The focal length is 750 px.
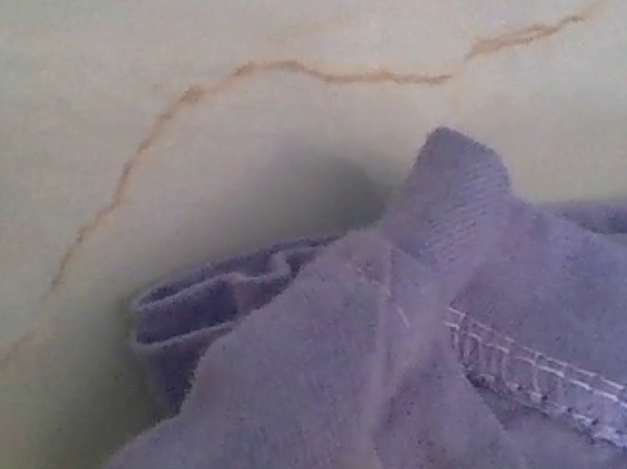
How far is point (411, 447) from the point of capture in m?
0.090

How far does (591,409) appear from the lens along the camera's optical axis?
10.2 cm

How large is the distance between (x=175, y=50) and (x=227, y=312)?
3.0 centimetres

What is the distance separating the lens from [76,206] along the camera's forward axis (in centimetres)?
7.8

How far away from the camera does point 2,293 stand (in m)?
0.074

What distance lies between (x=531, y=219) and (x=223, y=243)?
4.4 centimetres

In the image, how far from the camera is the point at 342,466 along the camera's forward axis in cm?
7.1

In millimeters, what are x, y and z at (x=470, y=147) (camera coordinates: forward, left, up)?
(89, -18, 10)

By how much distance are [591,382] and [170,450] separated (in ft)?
0.198

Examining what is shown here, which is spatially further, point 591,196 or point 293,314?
point 591,196

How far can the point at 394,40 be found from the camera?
99 mm

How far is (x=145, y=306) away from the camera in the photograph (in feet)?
0.269

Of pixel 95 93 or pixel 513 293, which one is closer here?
pixel 95 93

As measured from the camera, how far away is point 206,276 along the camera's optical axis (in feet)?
0.282

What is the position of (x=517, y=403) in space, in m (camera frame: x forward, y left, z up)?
(0.100, -0.027, -0.023)

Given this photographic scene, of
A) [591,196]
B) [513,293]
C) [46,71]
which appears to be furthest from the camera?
[591,196]

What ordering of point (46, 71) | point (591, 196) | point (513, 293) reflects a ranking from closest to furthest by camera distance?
point (46, 71) → point (513, 293) → point (591, 196)

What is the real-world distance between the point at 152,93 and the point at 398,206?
0.100ft

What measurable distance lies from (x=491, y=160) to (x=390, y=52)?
2.1 cm

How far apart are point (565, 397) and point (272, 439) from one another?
4.9 cm

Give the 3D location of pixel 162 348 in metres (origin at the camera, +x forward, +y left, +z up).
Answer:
(0.082, 0.017, -0.013)

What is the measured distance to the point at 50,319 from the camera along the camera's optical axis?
0.252 feet

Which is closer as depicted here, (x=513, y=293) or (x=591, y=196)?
(x=513, y=293)
